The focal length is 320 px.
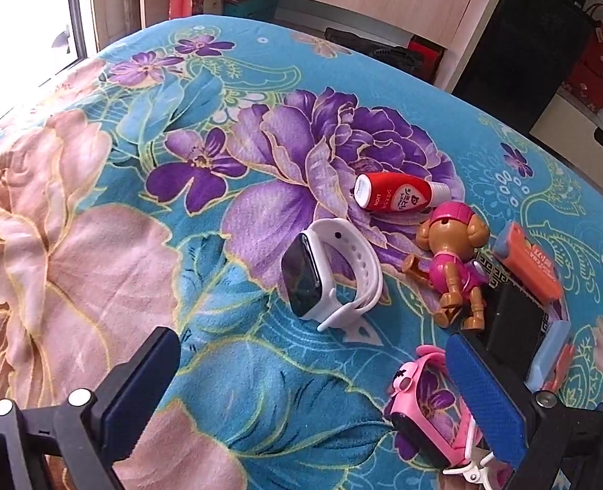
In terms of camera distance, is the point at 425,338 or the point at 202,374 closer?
the point at 202,374

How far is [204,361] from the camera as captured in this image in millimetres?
138

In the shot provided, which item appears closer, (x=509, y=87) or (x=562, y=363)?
(x=562, y=363)

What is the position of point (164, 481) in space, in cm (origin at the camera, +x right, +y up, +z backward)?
(-6.2, -10.6, -10.5)

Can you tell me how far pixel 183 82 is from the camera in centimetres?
24.9

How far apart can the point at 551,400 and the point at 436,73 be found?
1420 millimetres

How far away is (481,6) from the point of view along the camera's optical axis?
2.045 ft

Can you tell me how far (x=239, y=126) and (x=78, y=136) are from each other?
129 millimetres

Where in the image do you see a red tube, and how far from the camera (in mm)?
[395, 193], 199 mm

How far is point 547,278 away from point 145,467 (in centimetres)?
27.7

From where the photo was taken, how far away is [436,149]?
26.0cm

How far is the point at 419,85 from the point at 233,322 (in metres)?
0.329

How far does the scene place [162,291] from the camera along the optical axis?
0.153 metres

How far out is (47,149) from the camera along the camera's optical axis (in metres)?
0.176

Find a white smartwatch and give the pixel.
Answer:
[331,273]

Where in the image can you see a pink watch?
(429, 411)

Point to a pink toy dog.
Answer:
(452,264)

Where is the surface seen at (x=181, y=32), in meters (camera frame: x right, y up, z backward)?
(-0.151, 0.260, -0.310)

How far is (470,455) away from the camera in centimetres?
11.3

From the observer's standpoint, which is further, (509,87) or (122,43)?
(509,87)

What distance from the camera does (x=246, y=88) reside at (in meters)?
0.258
